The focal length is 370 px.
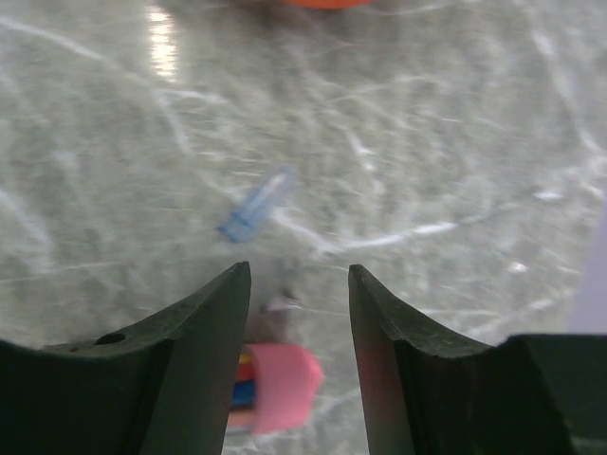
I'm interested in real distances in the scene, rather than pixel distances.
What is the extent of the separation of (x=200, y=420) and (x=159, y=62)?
13.4 centimetres

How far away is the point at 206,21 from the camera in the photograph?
15.3 centimetres

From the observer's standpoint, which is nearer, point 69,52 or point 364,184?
point 69,52

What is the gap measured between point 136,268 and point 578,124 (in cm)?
30.8

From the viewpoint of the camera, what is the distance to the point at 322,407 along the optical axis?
9.66 inches

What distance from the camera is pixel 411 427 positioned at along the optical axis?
0.213 feet

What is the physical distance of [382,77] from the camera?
19.4 cm

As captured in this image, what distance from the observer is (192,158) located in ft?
0.548

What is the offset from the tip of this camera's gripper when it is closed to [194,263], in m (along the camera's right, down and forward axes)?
(-0.051, 0.000, 0.032)

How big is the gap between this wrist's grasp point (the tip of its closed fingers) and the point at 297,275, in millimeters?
59

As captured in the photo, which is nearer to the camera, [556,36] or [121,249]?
[121,249]

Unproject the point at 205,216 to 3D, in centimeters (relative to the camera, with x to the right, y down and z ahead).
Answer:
(-5.0, -0.4, 17.7)

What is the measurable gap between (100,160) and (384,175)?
0.466 ft

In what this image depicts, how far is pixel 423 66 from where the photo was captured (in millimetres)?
203

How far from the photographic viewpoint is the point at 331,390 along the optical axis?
244 mm

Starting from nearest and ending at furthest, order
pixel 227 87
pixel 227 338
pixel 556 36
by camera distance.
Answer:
pixel 227 338
pixel 227 87
pixel 556 36

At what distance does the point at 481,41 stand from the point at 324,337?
0.198m

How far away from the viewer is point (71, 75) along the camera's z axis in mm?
140

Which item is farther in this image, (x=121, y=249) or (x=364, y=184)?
(x=364, y=184)

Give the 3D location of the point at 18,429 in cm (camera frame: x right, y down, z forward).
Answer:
(-3.1, 2.2, 3.9)

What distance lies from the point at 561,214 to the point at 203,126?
11.04 inches

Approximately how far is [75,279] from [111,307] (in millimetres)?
20

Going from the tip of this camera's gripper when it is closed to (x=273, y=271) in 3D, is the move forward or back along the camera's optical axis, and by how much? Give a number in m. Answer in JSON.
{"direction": "forward", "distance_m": 0.052}

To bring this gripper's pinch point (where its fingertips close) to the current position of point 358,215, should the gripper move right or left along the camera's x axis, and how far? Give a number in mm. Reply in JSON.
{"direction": "right", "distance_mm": 33}

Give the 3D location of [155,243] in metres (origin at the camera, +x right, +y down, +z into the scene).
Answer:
(-0.071, 0.008, 0.171)

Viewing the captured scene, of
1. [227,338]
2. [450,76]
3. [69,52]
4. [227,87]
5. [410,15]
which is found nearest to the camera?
[227,338]

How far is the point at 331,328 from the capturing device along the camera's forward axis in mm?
229
